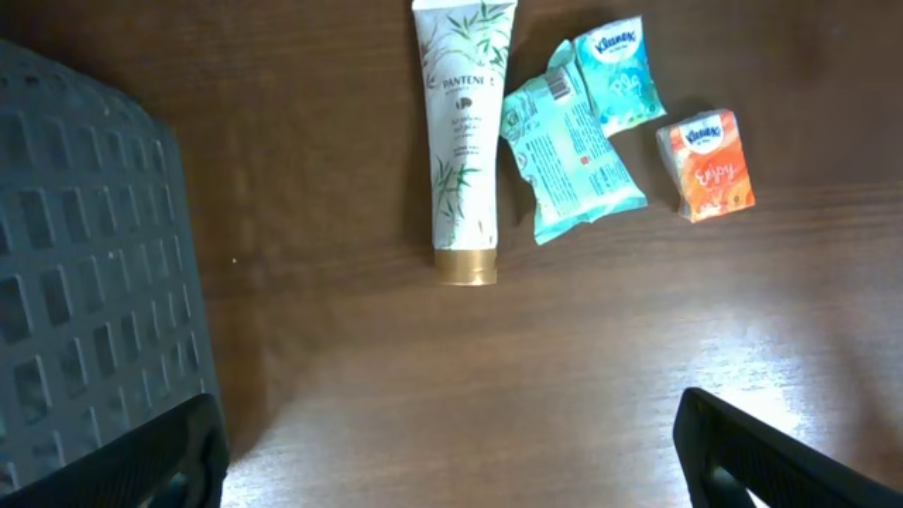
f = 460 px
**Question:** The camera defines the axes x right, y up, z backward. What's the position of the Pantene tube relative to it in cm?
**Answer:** (0.7, 16.4, -32.7)

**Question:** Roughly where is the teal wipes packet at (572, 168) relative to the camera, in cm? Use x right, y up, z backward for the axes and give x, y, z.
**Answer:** (8.5, 6.1, -32.7)

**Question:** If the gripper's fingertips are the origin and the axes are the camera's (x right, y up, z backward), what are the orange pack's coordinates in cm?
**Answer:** (18.4, 11.4, -24.1)

